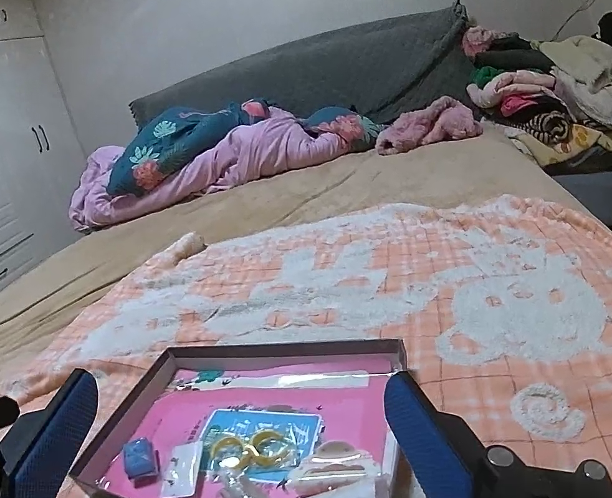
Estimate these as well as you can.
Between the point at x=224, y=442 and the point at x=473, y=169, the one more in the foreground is the point at x=224, y=442.
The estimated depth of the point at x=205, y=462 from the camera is 32.0 centimetres.
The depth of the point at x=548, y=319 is 38.9 centimetres.
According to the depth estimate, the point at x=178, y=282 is 76.3 centimetres from the camera.
